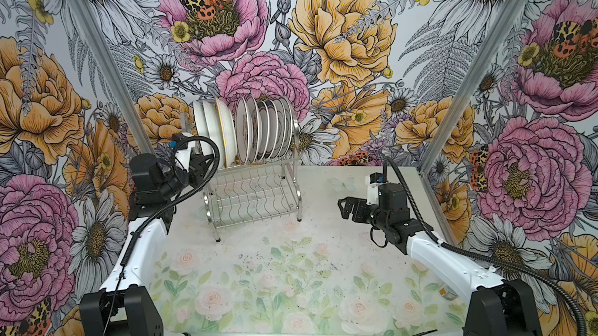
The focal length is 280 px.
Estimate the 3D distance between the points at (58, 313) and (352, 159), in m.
1.14
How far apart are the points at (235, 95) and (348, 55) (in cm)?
40.7
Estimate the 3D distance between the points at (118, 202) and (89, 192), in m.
0.15
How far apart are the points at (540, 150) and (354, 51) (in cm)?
58.3
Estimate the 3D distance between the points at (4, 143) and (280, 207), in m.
0.75
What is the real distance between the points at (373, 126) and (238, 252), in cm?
71.3
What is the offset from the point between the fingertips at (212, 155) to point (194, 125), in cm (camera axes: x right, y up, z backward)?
-3.0, 6.7, 6.2
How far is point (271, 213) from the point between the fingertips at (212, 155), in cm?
34.6
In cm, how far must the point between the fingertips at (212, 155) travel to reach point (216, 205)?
34.8
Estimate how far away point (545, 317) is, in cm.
71.3
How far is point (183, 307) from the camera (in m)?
0.86
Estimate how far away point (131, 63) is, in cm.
91.9
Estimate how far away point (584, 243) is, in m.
0.62
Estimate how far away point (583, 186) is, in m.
0.63
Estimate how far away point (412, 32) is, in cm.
86.0
